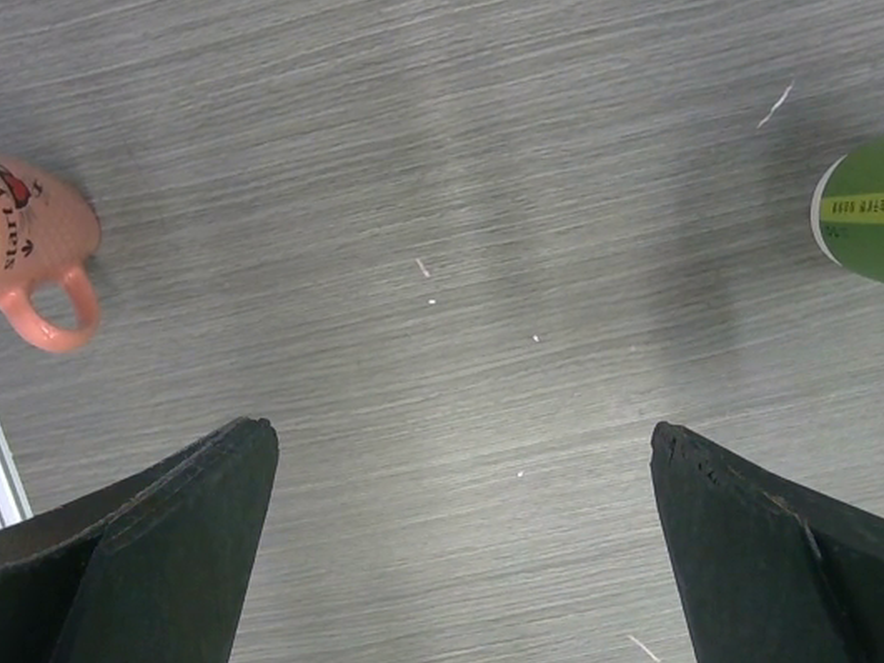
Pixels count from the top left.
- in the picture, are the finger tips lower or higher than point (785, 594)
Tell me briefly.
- The finger tips are higher in the picture.
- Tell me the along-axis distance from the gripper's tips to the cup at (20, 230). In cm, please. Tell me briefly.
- 12.0 centimetres forward.
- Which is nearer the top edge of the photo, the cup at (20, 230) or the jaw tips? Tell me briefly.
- The cup at (20, 230) is closer to the top edge than the jaw tips.
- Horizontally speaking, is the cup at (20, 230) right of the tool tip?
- no
